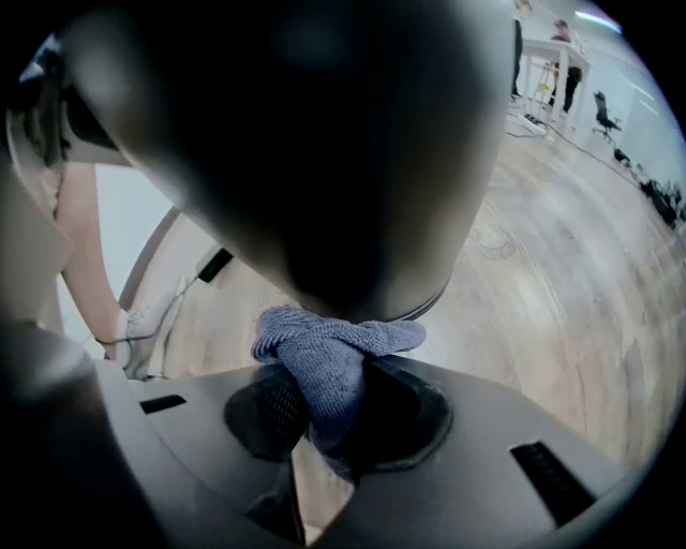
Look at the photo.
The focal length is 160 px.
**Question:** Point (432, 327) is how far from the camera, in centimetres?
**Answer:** It's 14.4 cm away.

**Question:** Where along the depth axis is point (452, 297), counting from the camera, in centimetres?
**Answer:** About 15.1 cm.

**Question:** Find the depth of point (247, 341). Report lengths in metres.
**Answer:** About 0.197 m.

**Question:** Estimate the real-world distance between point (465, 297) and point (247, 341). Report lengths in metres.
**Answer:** Just about 0.277 m.

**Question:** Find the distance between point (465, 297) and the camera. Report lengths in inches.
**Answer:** Depth: 5.8 in.

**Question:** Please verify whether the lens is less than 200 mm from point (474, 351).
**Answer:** Yes.

